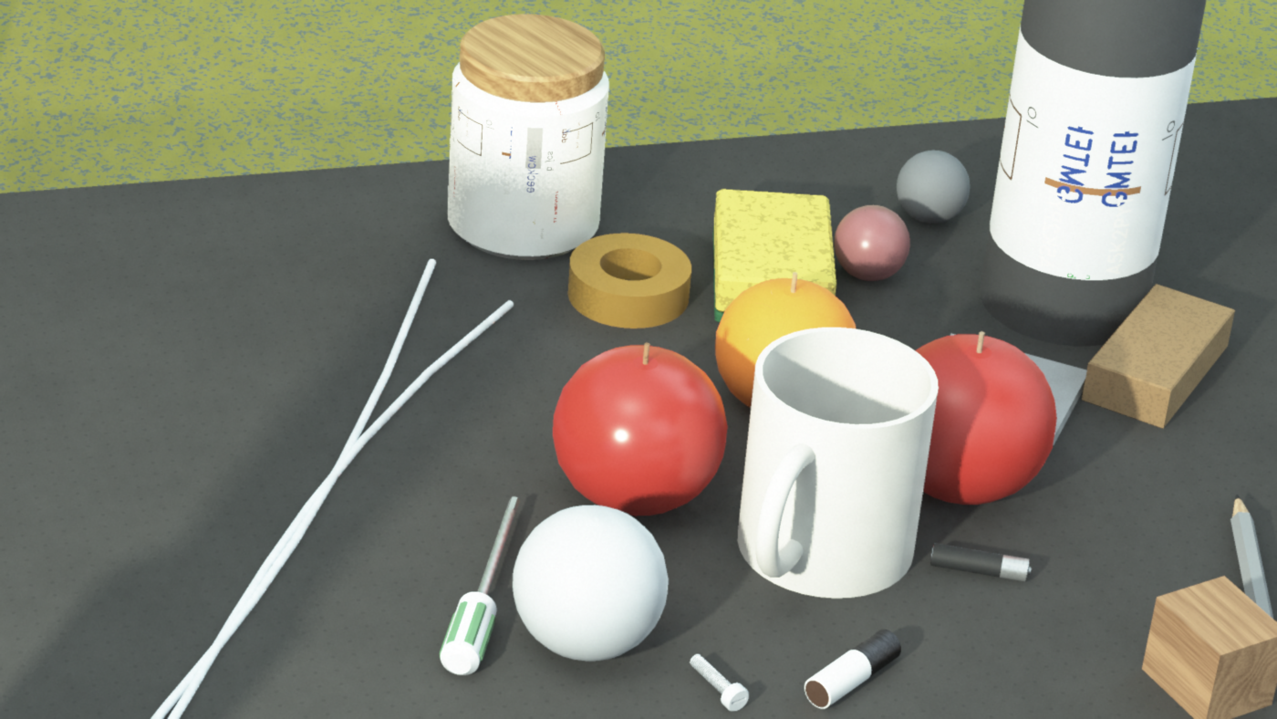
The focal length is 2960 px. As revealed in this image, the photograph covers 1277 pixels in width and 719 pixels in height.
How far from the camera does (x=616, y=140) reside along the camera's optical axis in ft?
9.806

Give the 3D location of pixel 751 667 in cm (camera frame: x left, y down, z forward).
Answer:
(-4.9, 13.3, 128.4)

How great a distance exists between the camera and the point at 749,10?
3258 millimetres

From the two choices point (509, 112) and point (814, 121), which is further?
point (814, 121)

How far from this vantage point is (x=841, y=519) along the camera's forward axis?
4.286 ft

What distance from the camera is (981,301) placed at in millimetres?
1554

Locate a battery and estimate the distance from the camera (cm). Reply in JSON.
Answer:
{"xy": [852, 669], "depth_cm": 126.7}

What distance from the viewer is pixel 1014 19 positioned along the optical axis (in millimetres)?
3284

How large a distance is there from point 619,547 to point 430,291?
12.50 inches

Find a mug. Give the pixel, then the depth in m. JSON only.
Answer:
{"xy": [835, 475], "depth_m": 1.294}

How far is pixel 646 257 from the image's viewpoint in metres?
1.538

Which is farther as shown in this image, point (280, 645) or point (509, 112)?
point (509, 112)

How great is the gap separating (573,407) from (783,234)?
0.798 feet

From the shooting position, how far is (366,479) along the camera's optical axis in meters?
1.382

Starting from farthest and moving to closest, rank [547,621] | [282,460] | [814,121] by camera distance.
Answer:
[814,121] > [282,460] > [547,621]

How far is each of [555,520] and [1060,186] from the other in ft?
1.190

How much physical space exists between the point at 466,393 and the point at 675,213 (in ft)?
0.706

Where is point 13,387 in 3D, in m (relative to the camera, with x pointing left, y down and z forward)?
(0.301, 0.013, 1.426)

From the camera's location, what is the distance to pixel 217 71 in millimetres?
3054
